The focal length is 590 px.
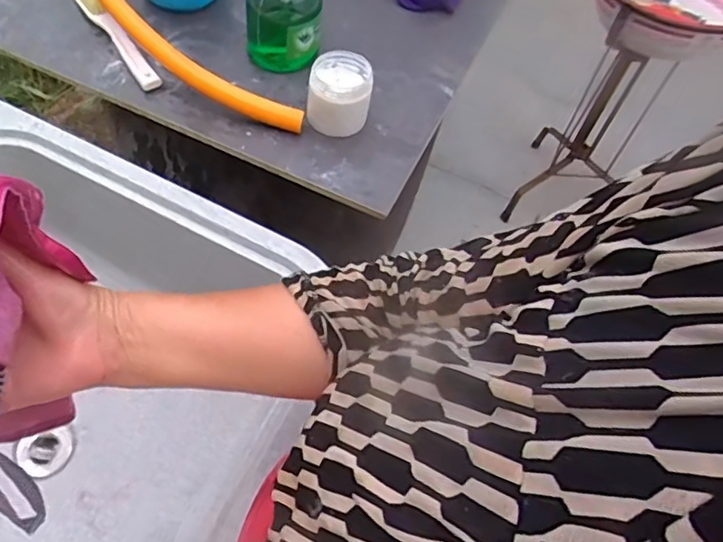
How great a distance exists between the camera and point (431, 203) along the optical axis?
1769 mm

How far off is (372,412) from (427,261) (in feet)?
0.46

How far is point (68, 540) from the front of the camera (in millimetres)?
587

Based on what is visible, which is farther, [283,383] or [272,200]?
[272,200]

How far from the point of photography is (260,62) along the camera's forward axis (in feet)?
2.20

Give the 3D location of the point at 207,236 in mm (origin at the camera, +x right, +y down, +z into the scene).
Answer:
(-161, -36, 596)

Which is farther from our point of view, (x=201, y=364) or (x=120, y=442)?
(x=120, y=442)

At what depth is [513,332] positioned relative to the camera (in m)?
0.23

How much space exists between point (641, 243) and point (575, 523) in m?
0.10

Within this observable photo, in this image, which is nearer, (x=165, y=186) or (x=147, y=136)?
(x=165, y=186)

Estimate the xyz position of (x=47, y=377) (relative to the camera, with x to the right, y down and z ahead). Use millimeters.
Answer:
(-188, 64, 335)

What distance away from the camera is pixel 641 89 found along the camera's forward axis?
153.5cm

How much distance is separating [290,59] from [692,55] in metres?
1.12

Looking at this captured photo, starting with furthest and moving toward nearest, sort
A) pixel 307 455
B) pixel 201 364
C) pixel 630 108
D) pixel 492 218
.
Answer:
pixel 492 218 → pixel 630 108 → pixel 201 364 → pixel 307 455

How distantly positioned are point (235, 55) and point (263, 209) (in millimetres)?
202

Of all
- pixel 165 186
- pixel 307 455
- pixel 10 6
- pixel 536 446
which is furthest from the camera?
pixel 10 6

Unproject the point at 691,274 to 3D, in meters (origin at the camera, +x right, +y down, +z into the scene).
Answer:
(0.101, 0.000, 0.200)

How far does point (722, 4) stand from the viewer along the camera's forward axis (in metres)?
1.60

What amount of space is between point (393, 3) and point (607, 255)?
0.67m

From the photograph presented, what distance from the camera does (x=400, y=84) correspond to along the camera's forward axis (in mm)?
685

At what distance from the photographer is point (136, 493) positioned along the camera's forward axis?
0.62m

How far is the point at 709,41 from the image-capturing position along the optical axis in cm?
132.8

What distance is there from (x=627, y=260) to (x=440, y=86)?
0.53 m
